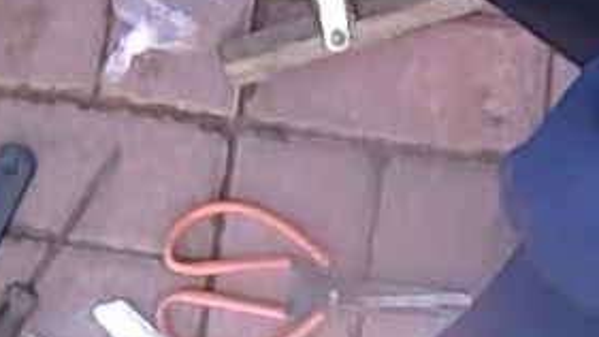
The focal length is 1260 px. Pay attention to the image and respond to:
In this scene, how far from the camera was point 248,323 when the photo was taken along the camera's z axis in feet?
2.73

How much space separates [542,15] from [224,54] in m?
0.36

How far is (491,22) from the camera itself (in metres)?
0.85

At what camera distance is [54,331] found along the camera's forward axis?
0.82 meters

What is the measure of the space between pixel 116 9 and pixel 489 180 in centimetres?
27.1

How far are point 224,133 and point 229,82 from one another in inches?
1.39

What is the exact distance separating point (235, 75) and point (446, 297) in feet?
0.66

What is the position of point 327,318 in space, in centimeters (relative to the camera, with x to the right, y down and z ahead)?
(1.7, 9.6, 82.3)

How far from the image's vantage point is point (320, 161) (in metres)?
0.85

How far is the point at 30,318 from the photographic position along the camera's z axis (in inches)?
32.26

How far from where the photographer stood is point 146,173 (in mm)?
850

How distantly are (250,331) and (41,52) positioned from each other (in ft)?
0.79

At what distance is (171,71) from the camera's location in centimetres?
84.9

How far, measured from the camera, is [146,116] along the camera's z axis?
33.79 inches

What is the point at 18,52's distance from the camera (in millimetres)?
868

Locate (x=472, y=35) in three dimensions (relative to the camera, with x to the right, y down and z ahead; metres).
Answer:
(0.115, -0.090, 0.857)

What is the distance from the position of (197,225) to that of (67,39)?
0.524ft

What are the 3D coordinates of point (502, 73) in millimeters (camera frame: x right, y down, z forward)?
(133, -63, 849)
